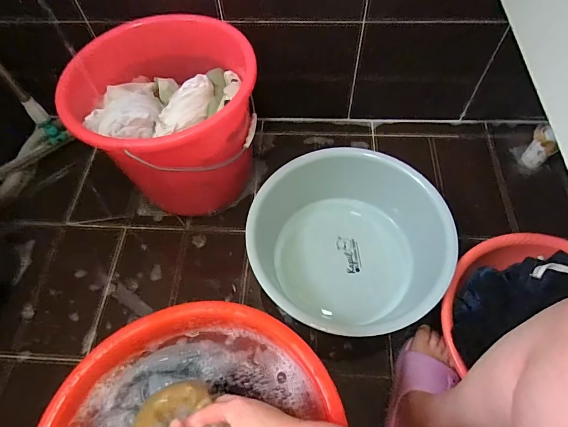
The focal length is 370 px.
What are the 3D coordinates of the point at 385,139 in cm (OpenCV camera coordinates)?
(27.2, -20.0, 100.0)

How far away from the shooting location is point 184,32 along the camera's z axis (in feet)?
2.470

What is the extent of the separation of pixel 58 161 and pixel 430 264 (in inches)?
39.09

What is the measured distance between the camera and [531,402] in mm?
313

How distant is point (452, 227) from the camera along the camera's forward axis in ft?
2.256

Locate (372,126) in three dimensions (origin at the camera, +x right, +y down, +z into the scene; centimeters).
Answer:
(23.9, -23.4, 100.6)

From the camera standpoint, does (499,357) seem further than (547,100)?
No

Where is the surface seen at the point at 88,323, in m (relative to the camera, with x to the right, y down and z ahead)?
(-0.410, 0.230, 0.781)

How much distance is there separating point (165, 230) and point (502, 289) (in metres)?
0.686

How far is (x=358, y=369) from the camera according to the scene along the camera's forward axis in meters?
0.698

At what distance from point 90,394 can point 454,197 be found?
2.794ft

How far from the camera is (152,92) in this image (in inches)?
31.11

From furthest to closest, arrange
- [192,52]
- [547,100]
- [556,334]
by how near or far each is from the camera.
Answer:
[192,52] → [547,100] → [556,334]

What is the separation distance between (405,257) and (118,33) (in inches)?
28.63

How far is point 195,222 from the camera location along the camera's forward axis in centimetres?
87.8

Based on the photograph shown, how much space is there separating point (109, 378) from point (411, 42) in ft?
3.114

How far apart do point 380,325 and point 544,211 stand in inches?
22.91

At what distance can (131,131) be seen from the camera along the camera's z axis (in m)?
0.687

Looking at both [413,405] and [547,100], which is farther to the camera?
[413,405]

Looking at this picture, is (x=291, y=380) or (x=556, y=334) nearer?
(x=556, y=334)

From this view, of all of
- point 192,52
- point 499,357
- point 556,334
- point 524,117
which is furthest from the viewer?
point 524,117

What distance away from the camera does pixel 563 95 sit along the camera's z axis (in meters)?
0.523

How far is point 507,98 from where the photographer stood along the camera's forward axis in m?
1.042
